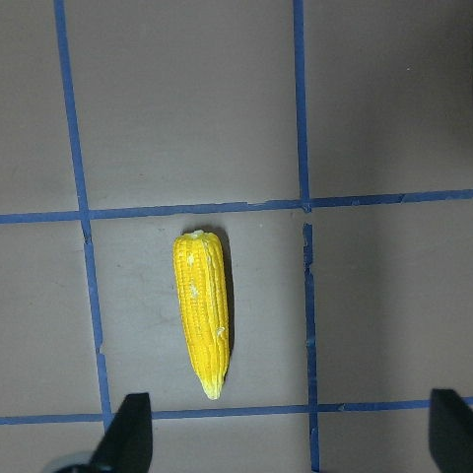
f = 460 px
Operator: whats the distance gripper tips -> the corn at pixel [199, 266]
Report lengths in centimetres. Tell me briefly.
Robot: The corn at pixel [199, 266] sits 30.2 centimetres from the gripper's fingertips.
